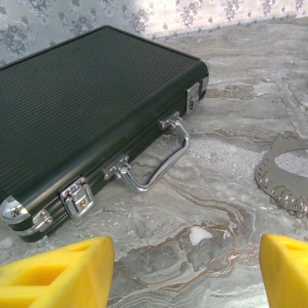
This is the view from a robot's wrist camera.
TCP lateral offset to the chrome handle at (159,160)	3.0 cm to the left
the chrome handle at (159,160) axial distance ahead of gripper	20.4 cm
